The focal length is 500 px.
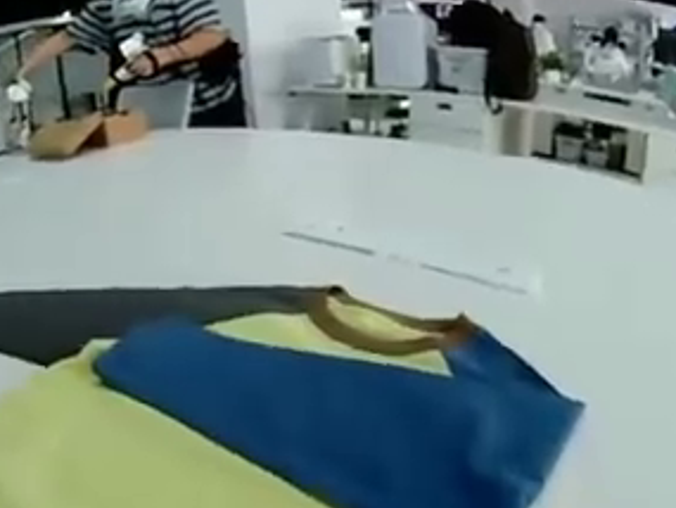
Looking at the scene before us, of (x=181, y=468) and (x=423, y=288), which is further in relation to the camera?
(x=423, y=288)

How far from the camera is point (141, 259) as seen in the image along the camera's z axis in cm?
53.8

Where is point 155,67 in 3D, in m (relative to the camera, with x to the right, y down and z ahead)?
(-0.572, -0.628, 1.498)

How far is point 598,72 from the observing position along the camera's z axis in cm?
480.9

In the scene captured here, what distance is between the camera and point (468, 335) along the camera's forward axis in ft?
1.237

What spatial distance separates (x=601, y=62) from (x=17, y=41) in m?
6.830

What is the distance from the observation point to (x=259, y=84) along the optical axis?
2.882 meters

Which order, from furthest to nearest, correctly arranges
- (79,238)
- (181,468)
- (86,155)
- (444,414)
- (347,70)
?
(347,70) → (86,155) → (79,238) → (444,414) → (181,468)

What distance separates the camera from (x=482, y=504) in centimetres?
22.9

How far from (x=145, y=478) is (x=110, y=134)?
1.283 metres

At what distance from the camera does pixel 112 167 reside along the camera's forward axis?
1.029m

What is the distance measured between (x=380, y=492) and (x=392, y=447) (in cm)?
3.3

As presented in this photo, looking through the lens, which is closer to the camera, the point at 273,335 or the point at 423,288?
the point at 273,335

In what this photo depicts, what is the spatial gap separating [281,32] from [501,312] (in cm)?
292.9

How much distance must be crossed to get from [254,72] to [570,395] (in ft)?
9.361

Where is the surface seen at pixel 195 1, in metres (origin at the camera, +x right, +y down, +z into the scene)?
(-0.462, -0.910, 1.573)

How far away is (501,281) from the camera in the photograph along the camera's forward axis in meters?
0.473

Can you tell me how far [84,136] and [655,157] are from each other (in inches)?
85.17

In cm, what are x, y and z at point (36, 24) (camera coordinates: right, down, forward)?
(-359.6, -304.2, 504.0)

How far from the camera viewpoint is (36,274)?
1.707 feet

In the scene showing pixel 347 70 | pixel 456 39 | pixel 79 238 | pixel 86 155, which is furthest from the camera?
pixel 347 70

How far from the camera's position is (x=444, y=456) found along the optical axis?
263 millimetres
